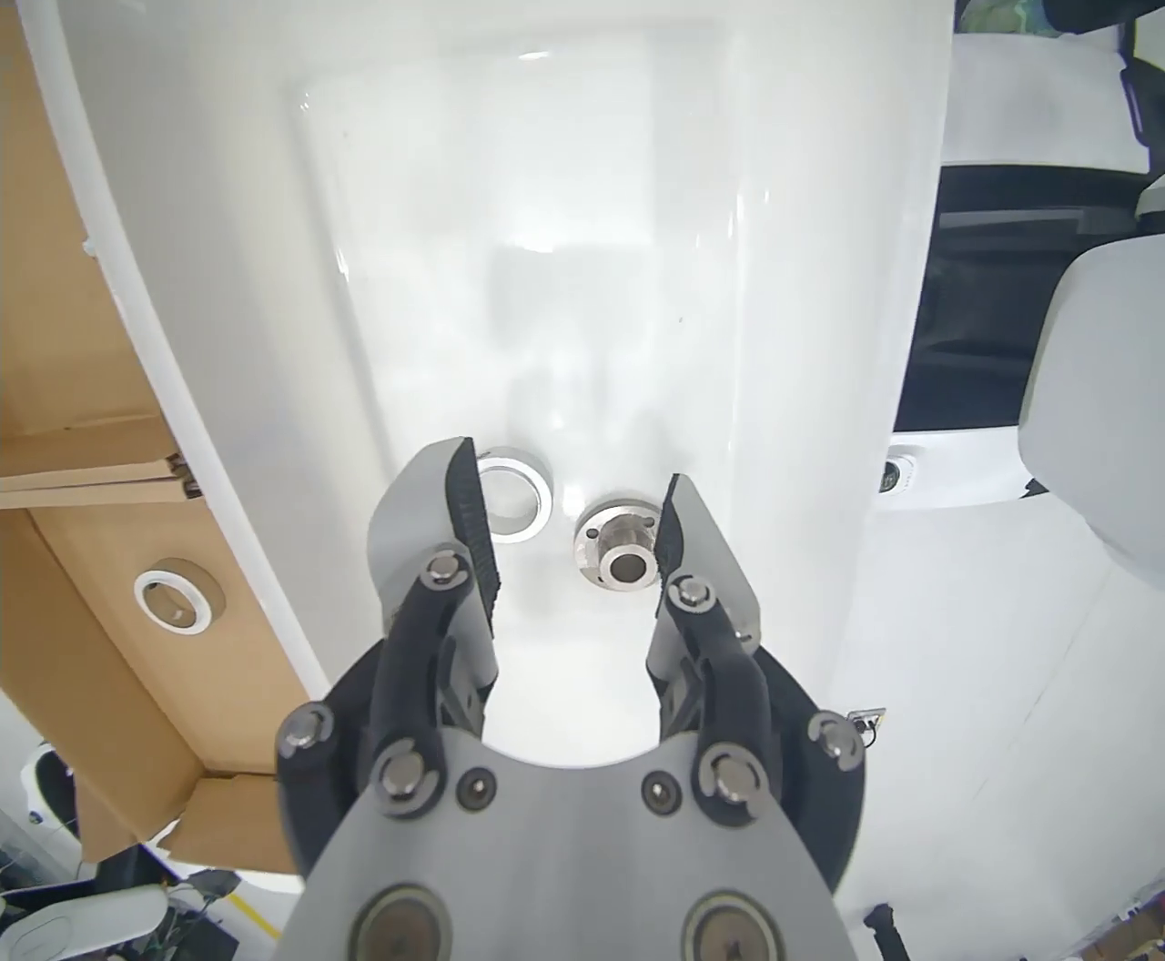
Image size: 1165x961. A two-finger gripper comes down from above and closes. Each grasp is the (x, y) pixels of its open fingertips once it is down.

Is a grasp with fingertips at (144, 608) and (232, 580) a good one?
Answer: Yes

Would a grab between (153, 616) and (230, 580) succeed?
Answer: Yes

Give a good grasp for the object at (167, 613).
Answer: [[137, 554], [229, 629]]

